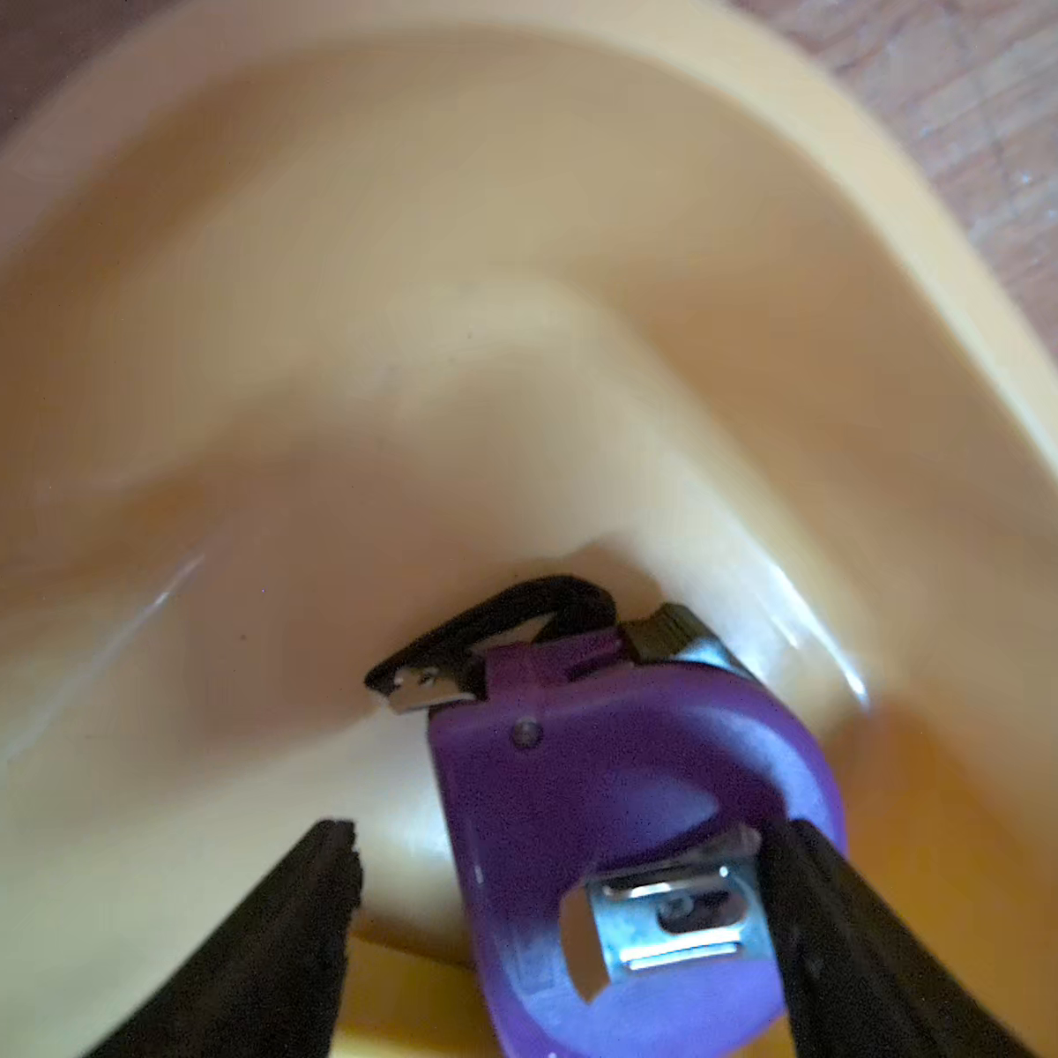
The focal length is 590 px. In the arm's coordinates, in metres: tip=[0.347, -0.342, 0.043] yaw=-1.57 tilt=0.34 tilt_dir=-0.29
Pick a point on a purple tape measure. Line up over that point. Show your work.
Purple tape measure: pixel (612, 778)
Going straight down, the gripper lands at: (548, 851)
Offset right in the picture ≈ 0.009 m
Offset up in the picture ≈ 0.015 m
Picture right, in the arm's axes = (cos(yaw), sin(yaw)) = (cos(-1.57), sin(-1.57)) = (0.001, -1.000)
Picture up, in the arm's axes = (-sin(yaw), cos(yaw)) = (1.000, 0.001)
Move = offset right × picture right + offset up × picture up = 0.009 × (0.001, -1.000) + 0.015 × (1.000, 0.001) = (0.015, -0.009) m
Target = tip + move = (0.347, -0.342) + (0.015, -0.009) = (0.362, -0.351) m
Distance to move = √(0.015² + (-0.009)²) = 0.017 m
Lined up before moving (within 0.02 m)? 0.017 < 0.02, so yes
